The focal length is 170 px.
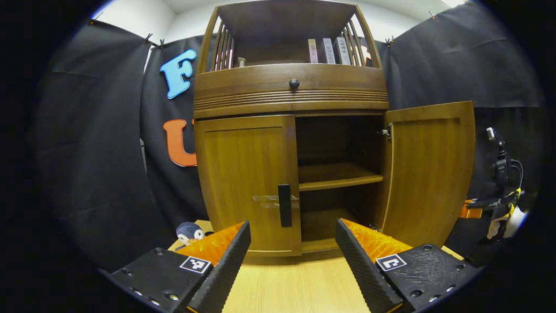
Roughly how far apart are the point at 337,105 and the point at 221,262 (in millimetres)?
419

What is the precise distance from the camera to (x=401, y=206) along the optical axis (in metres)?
0.343

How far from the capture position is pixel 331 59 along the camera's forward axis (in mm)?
555

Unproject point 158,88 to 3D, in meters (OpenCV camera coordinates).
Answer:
(-0.729, -0.436, 0.759)

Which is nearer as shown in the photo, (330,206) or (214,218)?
(214,218)

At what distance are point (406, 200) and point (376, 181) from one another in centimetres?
11.8

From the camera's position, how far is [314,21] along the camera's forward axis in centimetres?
49.3

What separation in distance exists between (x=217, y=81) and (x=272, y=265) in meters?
0.707

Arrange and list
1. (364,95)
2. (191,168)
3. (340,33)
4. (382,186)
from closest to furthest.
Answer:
(364,95) → (382,186) → (340,33) → (191,168)

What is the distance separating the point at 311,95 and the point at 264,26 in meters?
0.521

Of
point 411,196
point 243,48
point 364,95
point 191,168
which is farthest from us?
point 191,168

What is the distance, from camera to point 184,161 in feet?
2.738

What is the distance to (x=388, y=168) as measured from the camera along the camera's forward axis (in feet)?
1.306

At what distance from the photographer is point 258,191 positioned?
43.5cm

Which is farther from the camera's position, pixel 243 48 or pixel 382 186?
pixel 243 48

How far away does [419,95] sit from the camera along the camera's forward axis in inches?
28.78

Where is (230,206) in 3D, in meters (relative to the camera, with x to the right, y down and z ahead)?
(-0.132, 0.158, 0.446)

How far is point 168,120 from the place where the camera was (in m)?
0.798

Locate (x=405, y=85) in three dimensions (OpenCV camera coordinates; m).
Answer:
(0.857, -0.547, 0.832)

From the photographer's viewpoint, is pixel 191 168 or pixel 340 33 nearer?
pixel 340 33

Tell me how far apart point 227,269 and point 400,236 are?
1.537 ft

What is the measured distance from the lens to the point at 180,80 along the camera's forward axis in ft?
2.560

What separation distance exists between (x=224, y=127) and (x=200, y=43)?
87.2 cm
